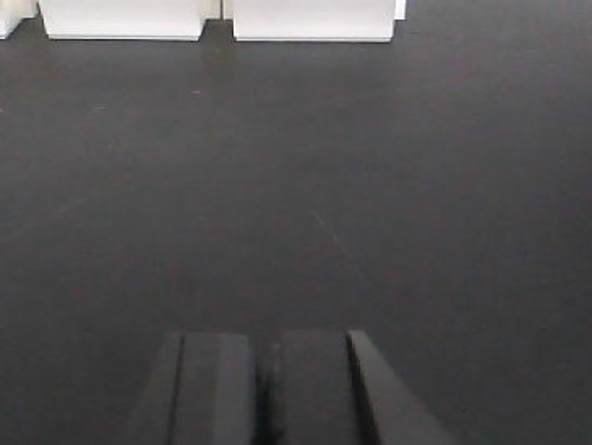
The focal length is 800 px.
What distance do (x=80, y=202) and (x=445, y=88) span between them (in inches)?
11.62

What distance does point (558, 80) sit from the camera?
629 mm

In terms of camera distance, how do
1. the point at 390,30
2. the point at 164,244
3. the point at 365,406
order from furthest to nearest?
the point at 390,30 → the point at 164,244 → the point at 365,406

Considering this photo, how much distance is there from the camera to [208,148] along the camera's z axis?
0.531 metres

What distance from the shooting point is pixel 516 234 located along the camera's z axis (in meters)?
0.452

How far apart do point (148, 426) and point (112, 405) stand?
0.261 metres

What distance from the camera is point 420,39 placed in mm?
700

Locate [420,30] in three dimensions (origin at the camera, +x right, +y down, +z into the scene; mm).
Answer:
(112, -173, 719)

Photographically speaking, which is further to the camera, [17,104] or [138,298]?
[17,104]

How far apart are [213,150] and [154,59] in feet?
0.550

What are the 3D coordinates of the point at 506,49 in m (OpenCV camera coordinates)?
(0.178, -0.147, 0.683)

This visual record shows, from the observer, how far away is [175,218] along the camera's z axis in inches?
18.13

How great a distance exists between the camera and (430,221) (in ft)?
1.514

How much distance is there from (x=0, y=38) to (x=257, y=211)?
0.367 meters

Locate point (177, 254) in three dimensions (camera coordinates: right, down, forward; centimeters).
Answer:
(-6.4, 1.7, 43.3)

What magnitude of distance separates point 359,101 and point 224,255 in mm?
214

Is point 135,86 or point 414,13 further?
point 414,13

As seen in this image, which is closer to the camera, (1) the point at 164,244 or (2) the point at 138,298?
(2) the point at 138,298

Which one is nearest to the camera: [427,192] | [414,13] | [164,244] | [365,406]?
[365,406]

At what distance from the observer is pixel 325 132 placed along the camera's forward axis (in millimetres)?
553

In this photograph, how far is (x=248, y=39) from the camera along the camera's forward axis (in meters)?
0.698

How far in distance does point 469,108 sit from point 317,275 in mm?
232

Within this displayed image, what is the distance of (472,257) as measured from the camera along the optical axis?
0.434 m
